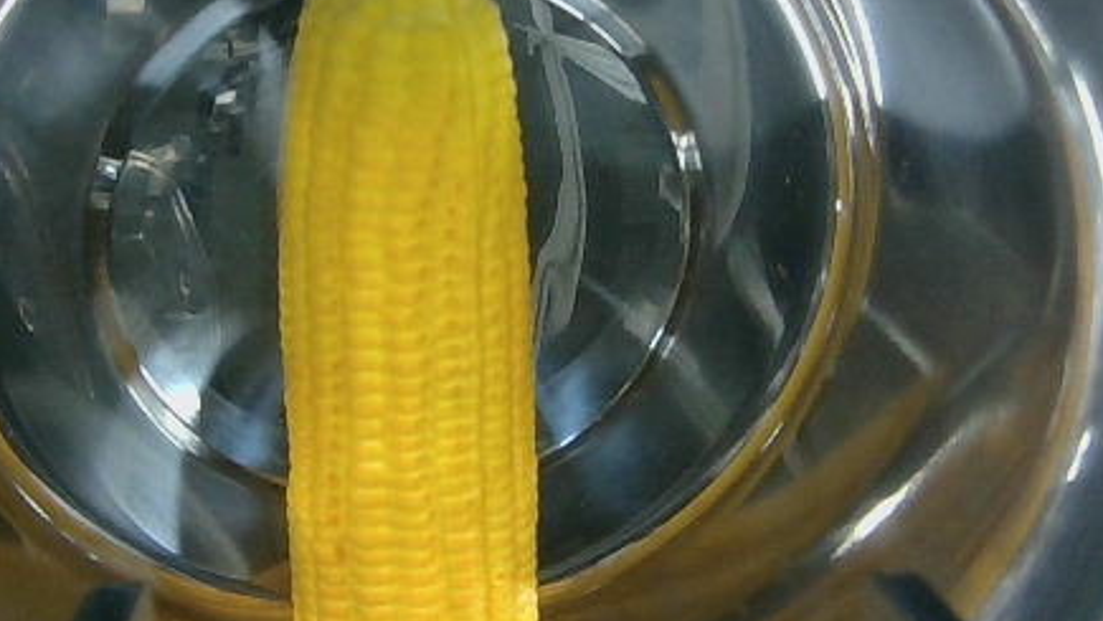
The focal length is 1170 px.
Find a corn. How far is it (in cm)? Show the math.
Position in the image: (406, 310)
Edges: (283, 298), (528, 290)
Span in the image = √((528 - 283)² + (298 - 290)²) = 245 px
True span ≈ 4.5 cm
Depth = focal length × true span / span in the image = 1170 × 4.5 / 245 = 21.5 cm
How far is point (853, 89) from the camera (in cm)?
22.6
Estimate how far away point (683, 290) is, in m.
0.262
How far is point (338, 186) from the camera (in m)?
0.199
